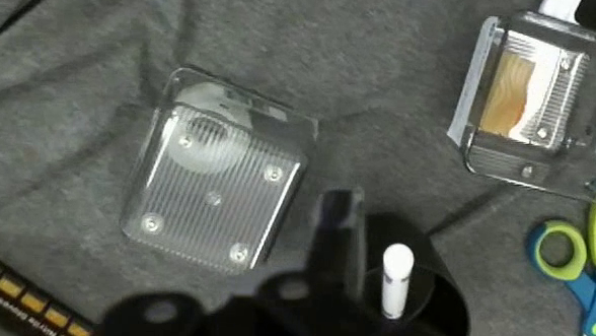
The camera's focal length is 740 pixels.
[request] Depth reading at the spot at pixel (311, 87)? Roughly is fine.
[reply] Approximately 50 cm.
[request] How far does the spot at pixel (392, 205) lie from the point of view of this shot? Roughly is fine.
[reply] Approximately 52 cm.
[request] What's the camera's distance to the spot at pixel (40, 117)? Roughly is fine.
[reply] Approximately 49 cm.
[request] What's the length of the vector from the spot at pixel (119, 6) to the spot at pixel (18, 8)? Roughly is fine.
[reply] Approximately 5 cm.
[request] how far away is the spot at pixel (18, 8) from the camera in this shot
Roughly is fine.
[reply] Approximately 47 cm.
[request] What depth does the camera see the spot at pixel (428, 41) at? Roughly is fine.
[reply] Approximately 49 cm.
